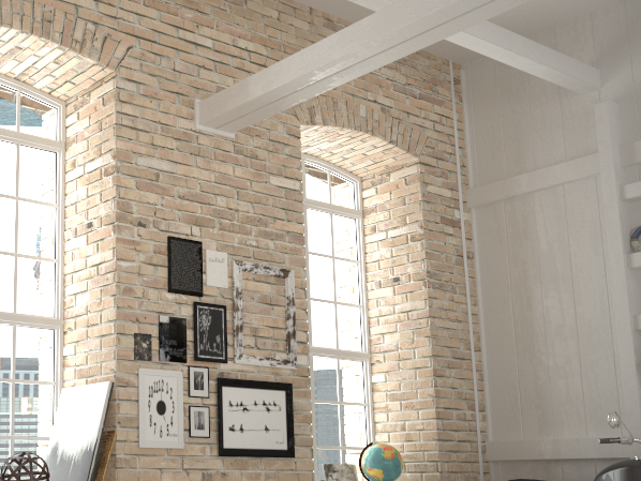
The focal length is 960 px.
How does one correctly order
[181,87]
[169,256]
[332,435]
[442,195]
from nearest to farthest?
[169,256] → [181,87] → [332,435] → [442,195]

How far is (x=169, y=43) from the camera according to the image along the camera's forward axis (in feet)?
22.5

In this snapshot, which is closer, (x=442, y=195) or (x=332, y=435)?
(x=332, y=435)

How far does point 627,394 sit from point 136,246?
12.8ft

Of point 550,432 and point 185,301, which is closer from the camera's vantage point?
point 185,301

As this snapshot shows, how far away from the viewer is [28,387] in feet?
20.4

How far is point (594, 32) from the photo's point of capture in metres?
8.61

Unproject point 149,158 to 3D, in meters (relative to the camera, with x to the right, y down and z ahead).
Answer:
(-1.16, -0.57, 6.52)

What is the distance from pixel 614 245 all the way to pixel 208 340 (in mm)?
3349

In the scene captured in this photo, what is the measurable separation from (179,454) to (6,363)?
131 centimetres

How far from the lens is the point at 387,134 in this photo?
27.8 feet

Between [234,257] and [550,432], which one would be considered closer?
[234,257]

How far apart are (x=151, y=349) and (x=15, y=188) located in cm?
153

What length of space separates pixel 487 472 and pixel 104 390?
3.92 meters

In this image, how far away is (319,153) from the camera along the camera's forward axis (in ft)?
28.5

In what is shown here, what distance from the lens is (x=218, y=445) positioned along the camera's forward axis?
6454 mm

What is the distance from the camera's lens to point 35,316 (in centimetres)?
636

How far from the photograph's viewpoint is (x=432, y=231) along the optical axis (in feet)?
28.4

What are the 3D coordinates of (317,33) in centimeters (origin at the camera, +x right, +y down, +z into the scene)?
(-4, -168, 808)

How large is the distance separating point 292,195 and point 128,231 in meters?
1.62

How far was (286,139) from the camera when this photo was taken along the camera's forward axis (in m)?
7.55

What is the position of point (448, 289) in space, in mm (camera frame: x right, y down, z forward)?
(1066, 432, 8651)

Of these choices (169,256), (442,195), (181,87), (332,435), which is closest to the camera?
(169,256)
